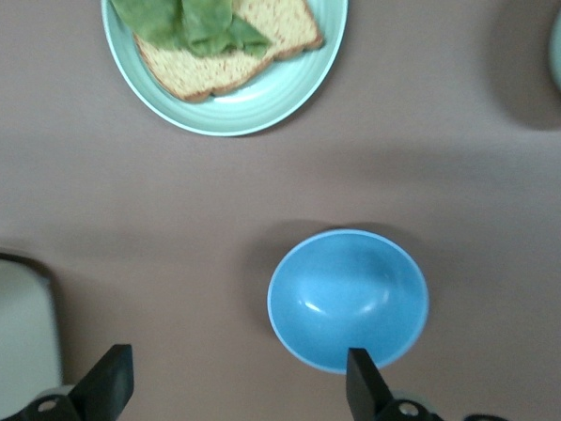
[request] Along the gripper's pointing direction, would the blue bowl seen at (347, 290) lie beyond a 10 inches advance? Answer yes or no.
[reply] No.
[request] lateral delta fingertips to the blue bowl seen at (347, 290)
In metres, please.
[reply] Probably 0.092 metres to the right.
